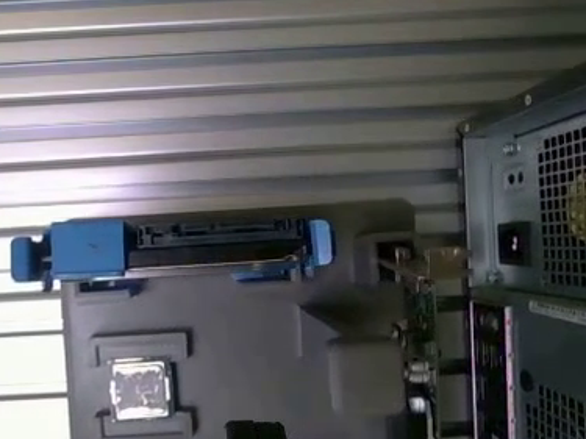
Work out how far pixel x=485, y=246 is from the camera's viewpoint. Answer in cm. The camera is 39.0 cm from pixel x=485, y=246.
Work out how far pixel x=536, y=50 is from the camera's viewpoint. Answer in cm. The camera is 41.0 cm from pixel x=536, y=50.
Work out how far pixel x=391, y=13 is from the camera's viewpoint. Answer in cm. The camera is 39.9 cm from pixel x=391, y=13.
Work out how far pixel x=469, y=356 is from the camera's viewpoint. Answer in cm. The camera is 39.5 cm from pixel x=469, y=356.
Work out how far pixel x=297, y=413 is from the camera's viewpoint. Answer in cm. The camera is 37.2 cm from pixel x=297, y=413.
